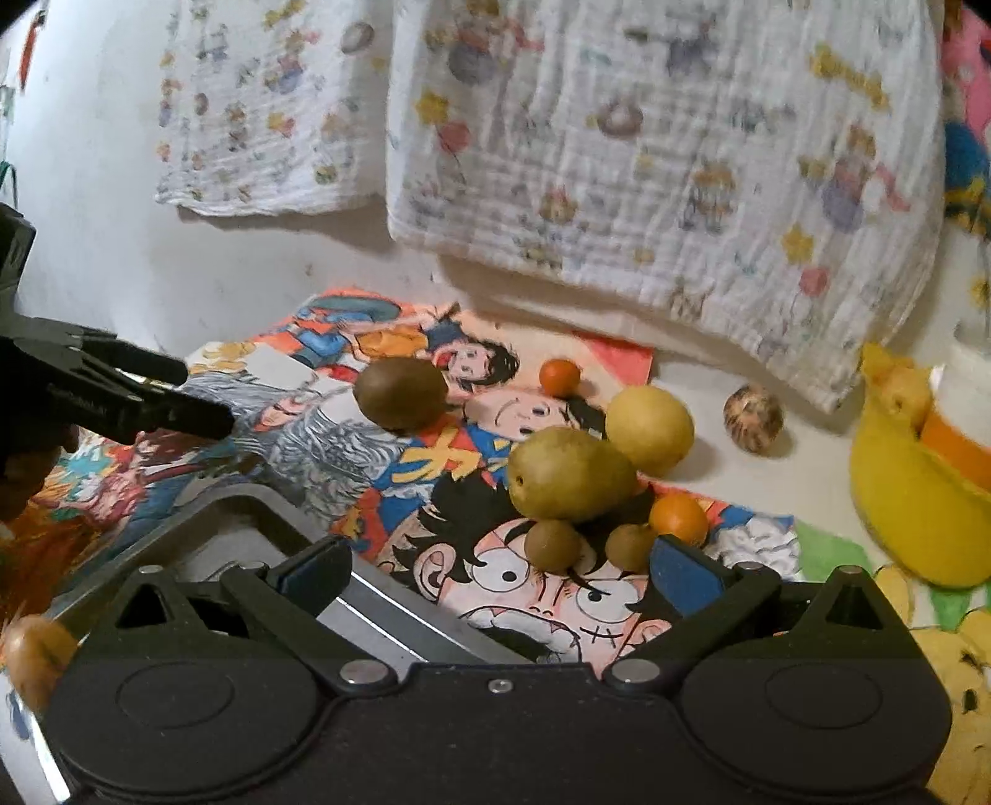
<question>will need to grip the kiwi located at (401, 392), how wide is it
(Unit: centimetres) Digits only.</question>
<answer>6.3</answer>
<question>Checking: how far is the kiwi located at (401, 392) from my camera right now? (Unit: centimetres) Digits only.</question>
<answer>29.9</answer>
